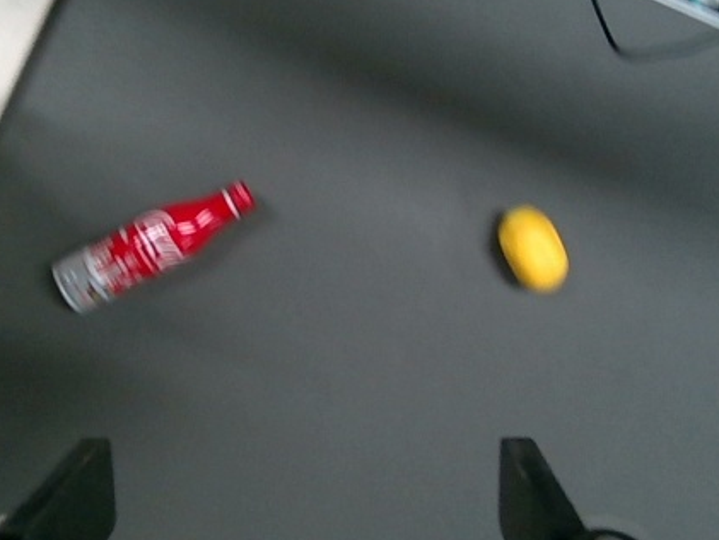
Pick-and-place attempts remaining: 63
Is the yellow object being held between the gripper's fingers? No, it is not
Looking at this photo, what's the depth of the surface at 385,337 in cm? Approximately 66.7 centimeters
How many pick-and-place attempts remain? 63 attempts
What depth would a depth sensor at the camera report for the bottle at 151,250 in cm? Approximately 58.7 centimeters
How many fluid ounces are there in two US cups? There are 16 US fluid ounces in two US cups.
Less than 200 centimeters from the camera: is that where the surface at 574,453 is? Yep
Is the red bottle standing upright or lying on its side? Lying on its side
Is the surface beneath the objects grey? Yes, the surface beneath the objects is grey.
